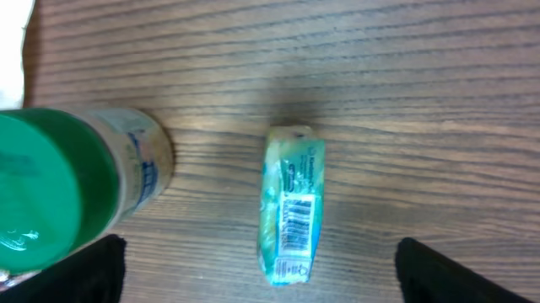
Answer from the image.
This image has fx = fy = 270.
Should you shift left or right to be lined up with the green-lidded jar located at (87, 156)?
For the green-lidded jar located at (87, 156), it's left.

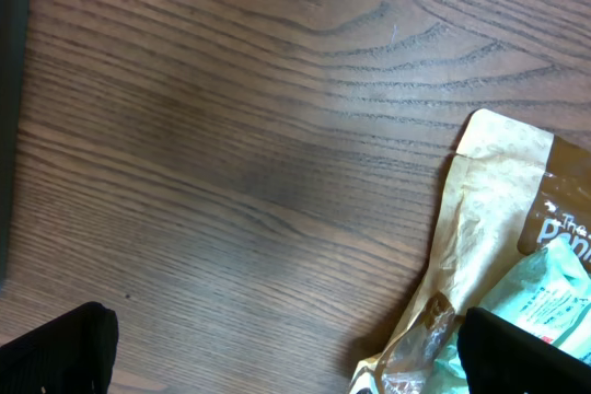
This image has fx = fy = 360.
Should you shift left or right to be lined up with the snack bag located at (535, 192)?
For the snack bag located at (535, 192), it's right.

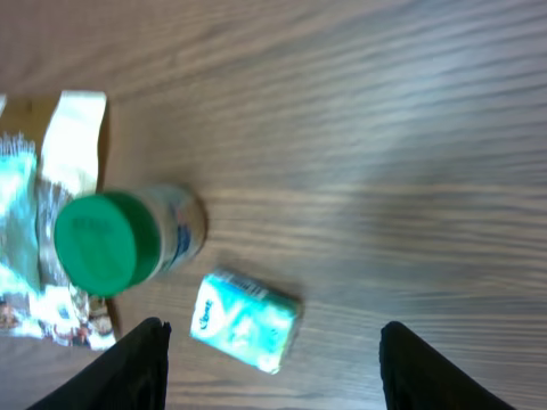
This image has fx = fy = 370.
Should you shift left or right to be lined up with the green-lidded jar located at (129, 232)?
For the green-lidded jar located at (129, 232), it's left.

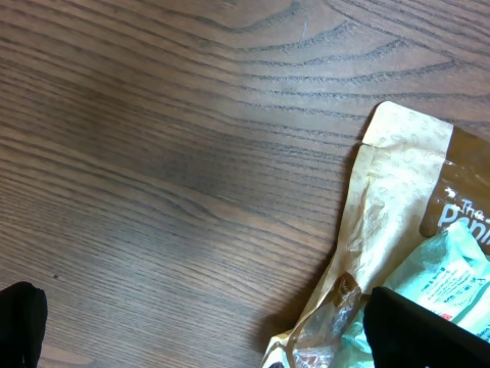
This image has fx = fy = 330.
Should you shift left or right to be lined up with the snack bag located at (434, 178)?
For the snack bag located at (434, 178), it's right.

